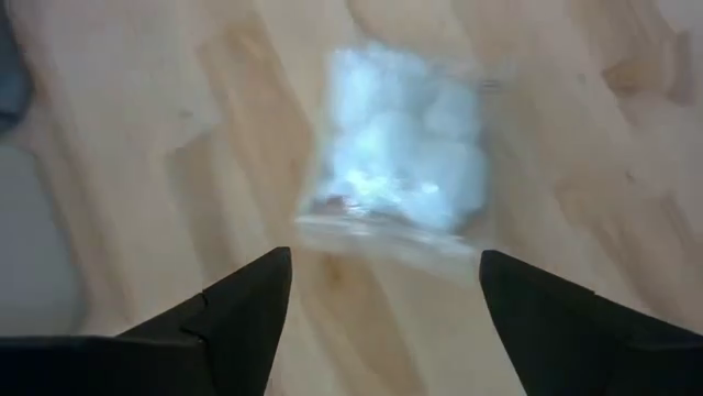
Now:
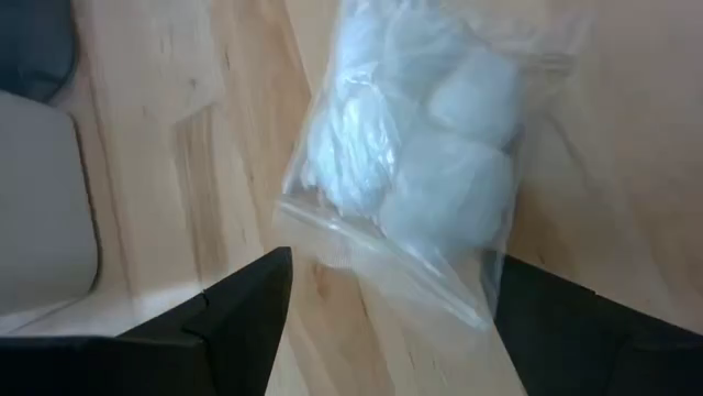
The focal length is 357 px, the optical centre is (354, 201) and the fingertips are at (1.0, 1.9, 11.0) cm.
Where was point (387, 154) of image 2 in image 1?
[403, 162]
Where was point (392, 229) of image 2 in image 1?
[418, 214]
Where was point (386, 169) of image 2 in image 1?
[402, 173]
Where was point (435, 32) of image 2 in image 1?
[419, 73]
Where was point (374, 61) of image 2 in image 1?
[382, 94]
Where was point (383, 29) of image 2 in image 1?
[383, 75]
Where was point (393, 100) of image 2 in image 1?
[402, 122]
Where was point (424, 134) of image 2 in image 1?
[424, 142]
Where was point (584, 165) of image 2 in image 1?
[516, 159]
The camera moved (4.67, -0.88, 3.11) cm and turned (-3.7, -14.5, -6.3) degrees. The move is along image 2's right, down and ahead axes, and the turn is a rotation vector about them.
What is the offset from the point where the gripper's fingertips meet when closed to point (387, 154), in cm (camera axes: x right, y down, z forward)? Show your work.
Match in image 1: (403, 162)
Lens distortion: small
With the camera's turn undone = (403, 162) rotated by (3.7, 14.5, 6.3) degrees = (507, 146)
Shift in x = 507 − 387 = 120 px
Pixels from centre = 507 − 354 = 153 px
Depth = (focal length × move right − pixels from centre × move ahead) ÷ shift = (357 × 4.67 − 153 × 3.11) ÷ 120 = (1667.19 − 475.83) ÷ 120 = 1191.36 ÷ 120 = 9.9 cm
Right of the camera = (x − centre x) × depth ÷ focal length = (387 − 354) × 9.9 ÷ 357 = 0.9 cm
Down from the camera = (y − centre y) × depth ÷ focal length = (154 − 201) × 9.9 ÷ 357 = -1.3 cm
From the fingertips = (right, down, depth) − fingertips = (0.9, -1.3, 9.9) − (1.0, 1.9, 11.0) = (-0.1, -3.2, -1.1) cm
Is that point where the fingertips would close? no
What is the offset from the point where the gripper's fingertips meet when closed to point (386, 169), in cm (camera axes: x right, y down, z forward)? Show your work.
Match in image 1: (402, 173)
Lens distortion: small
With the camera's turn undone = (402, 173) rotated by (3.7, 14.5, 6.3) degrees = (504, 158)
Shift in x = 504 − 386 = 118 px
Pixels from centre = 504 − 354 = 150 px
Depth = (focal length × move right − pixels from centre × move ahead) ÷ shift = (357 × 4.67 − 150 × 3.11) ÷ 118 = (1667.19 − 466.5) ÷ 118 = 1200.69 ÷ 118 = 10.2 cm
Right of the camera = (x − centre x) × depth ÷ focal length = (386 − 354) × 10.2 ÷ 357 = 0.9 cm
Down from the camera = (y − centre y) × depth ÷ focal length = (169 − 201) × 10.2 ÷ 357 = -0.9 cm
From the fingertips = (right, down, depth) − fingertips = (0.9, -0.9, 10.2) − (1.0, 1.9, 11.0) = (-0.1, -2.8, -0.8) cm
Is that point where the fingertips would close? no
